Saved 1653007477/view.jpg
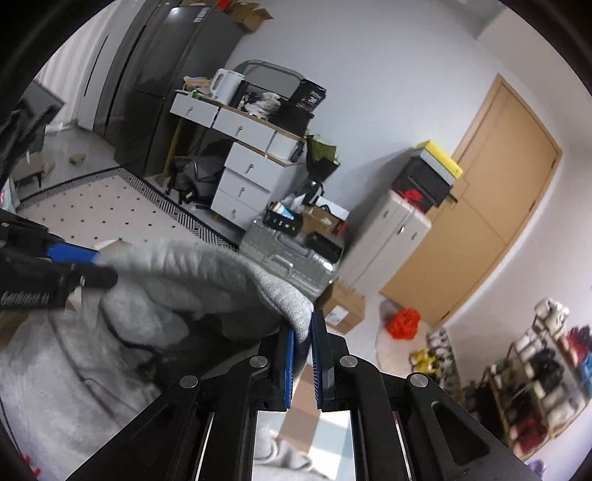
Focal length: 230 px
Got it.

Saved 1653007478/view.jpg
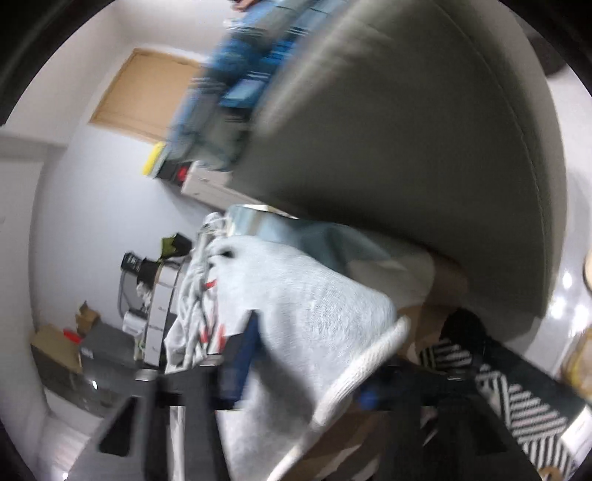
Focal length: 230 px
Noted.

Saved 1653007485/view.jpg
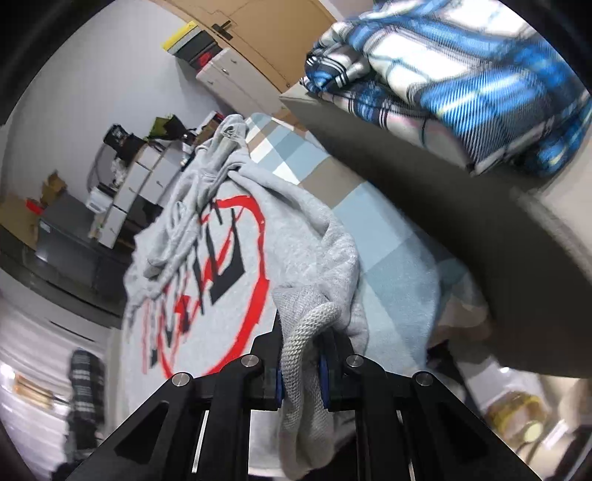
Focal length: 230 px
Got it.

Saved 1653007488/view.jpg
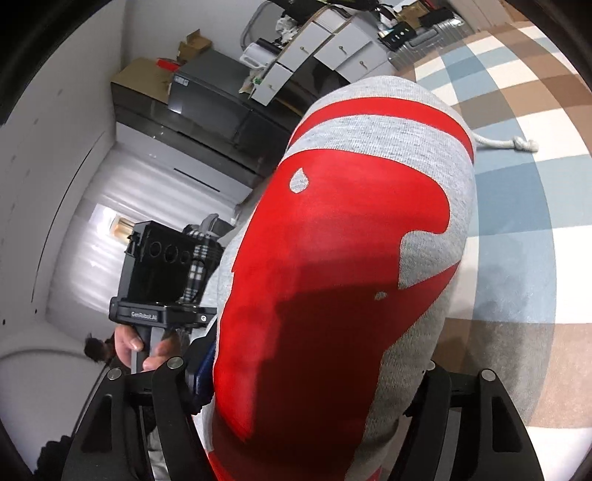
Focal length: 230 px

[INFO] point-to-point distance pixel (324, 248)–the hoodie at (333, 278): 0.8 cm.
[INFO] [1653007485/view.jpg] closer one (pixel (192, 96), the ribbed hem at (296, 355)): The ribbed hem at (296, 355).
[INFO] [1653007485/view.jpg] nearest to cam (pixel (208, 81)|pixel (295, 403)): Pixel (295, 403).
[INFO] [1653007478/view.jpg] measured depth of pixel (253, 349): 9.0 cm.
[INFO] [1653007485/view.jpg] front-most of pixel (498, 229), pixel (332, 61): Pixel (498, 229).
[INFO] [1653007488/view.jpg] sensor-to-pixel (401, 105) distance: 6.5 cm.
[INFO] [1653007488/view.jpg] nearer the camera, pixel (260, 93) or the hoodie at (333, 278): The hoodie at (333, 278).
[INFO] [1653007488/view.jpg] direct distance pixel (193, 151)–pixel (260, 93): 138.4 cm.
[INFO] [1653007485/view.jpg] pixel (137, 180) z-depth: 120.4 cm.
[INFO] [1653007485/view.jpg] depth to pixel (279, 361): 8.1 cm.
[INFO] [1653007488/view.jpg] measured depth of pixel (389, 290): 5.8 cm.
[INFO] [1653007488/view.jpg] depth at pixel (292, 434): 5.5 cm.
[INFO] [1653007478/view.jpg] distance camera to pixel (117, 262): 158.4 cm.
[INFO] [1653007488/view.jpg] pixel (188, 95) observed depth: 141.6 cm.
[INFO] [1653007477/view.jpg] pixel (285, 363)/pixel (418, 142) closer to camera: Pixel (285, 363).
